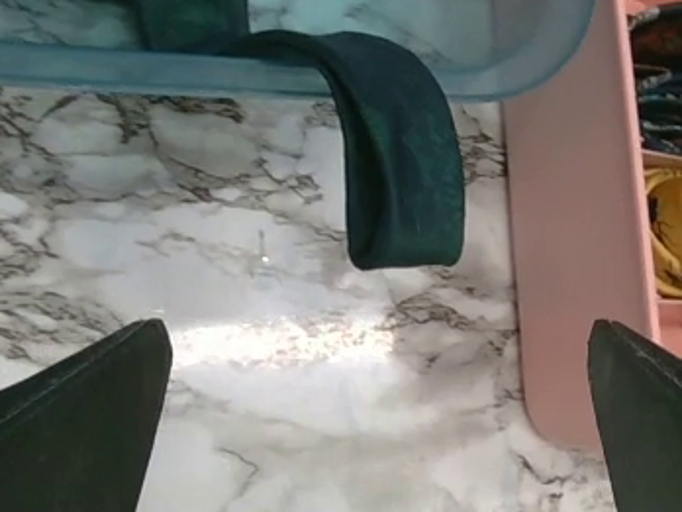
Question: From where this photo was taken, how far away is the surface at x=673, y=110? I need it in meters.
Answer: Close to 0.319 m.

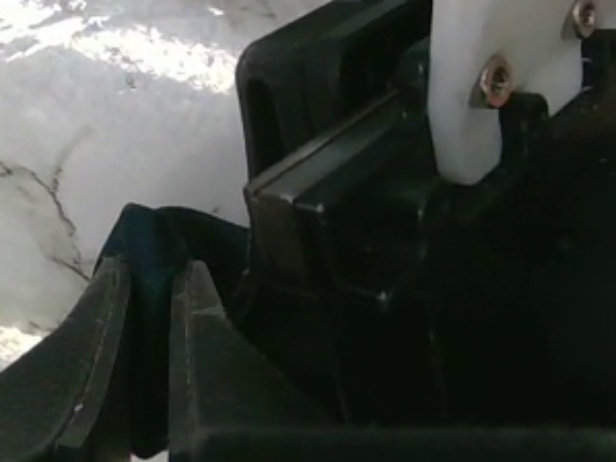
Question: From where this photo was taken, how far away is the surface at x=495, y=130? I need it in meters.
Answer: Close to 0.088 m.

